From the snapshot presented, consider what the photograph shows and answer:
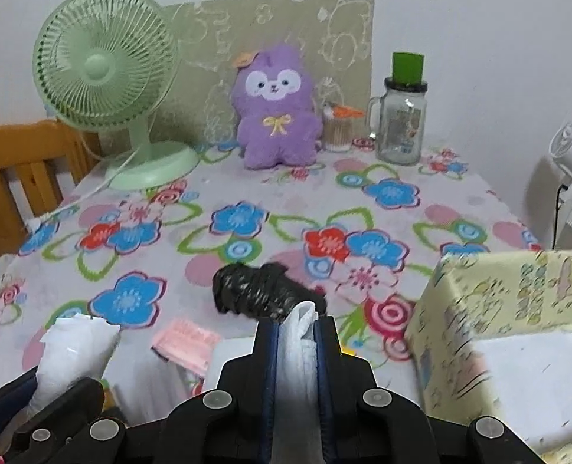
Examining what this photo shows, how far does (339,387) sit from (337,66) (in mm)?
664

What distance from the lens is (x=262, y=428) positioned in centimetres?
7.0

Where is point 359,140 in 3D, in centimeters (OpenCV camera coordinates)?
(14.4, -18.0, 68.9)

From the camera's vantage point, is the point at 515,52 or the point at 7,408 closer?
the point at 7,408

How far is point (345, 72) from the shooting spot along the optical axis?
25.30 inches

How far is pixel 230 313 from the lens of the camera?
0.33m

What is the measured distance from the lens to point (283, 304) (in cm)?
30.6

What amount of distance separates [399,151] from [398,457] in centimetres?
57.7

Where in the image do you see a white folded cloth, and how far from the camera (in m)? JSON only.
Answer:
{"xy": [304, 422], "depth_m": 0.099}

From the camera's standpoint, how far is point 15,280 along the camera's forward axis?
1.203 ft

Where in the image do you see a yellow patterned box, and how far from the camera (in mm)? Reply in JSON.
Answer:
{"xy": [522, 292], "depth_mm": 238}

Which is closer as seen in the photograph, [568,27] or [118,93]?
[118,93]

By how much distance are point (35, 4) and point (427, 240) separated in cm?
84.8

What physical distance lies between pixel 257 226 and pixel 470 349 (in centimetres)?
32.1

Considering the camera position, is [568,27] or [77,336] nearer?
[77,336]

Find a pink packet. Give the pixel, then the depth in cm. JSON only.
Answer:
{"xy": [184, 342], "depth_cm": 27.4}

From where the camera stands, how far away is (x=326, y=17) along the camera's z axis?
58.4 cm

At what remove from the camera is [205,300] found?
34.7 cm

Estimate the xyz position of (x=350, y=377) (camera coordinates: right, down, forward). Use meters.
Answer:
(0.016, 0.036, 0.085)

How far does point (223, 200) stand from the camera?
0.51m
